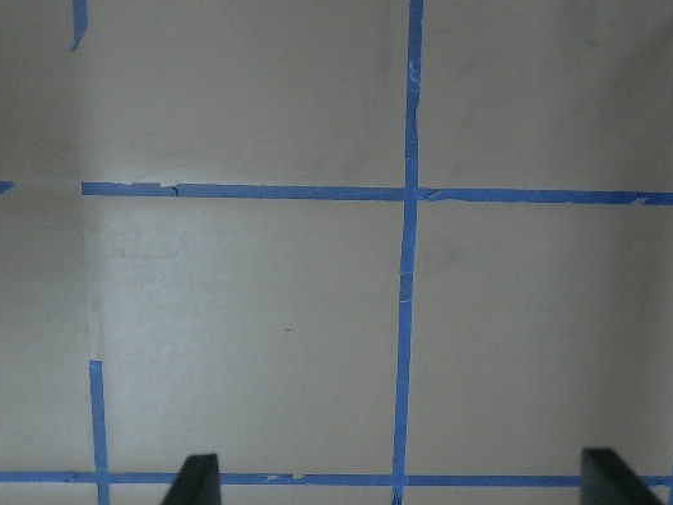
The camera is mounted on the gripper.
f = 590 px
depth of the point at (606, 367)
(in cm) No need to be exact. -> 48 cm
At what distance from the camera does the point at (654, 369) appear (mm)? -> 479 mm
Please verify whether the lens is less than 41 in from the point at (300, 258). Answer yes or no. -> yes
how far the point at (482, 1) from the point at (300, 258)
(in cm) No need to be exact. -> 23 cm
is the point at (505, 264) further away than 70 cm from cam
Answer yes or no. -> no
